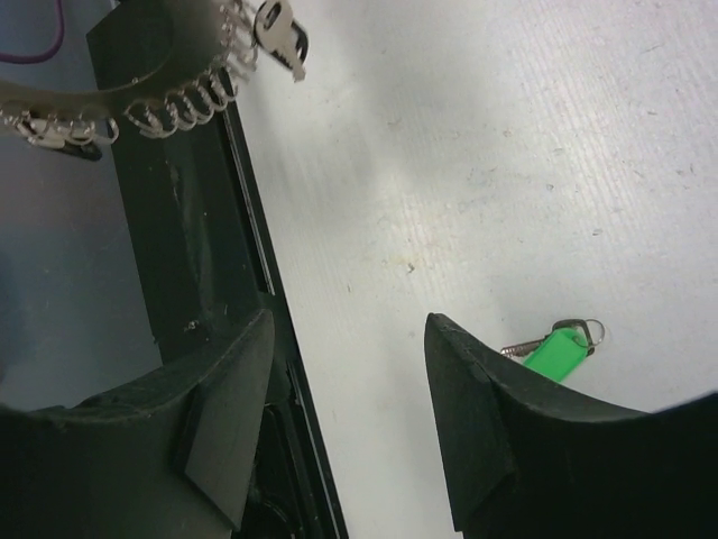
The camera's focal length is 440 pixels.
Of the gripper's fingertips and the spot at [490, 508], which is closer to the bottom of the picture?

The spot at [490, 508].

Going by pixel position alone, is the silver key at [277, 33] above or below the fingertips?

Above.

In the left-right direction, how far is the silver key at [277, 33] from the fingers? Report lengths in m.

Left by 0.030 m.

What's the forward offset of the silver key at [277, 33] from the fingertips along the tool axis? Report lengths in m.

Roughly 0.112 m.

